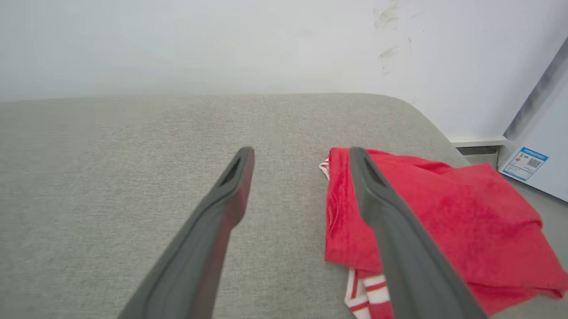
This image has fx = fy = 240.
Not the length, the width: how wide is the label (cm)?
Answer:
10.4
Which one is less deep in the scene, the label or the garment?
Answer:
garment
